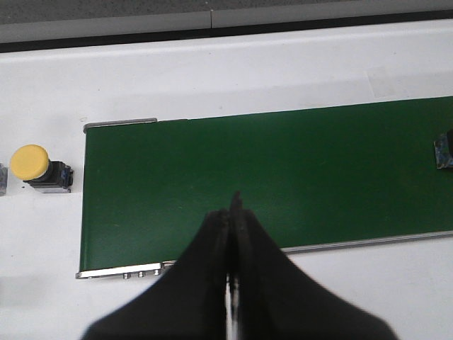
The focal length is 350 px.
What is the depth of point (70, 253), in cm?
39.3
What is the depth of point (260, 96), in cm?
47.5
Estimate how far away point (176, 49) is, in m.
0.500
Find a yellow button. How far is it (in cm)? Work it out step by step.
Location: (30, 159)
Opposite edges: (29, 144), (29, 179)
Size in the image = 179 - 144 = 35 px
Real size: about 3.6 cm
Depth = focal length * real size / size in the image = 350 * 3.6 / 35 = 36.0 cm
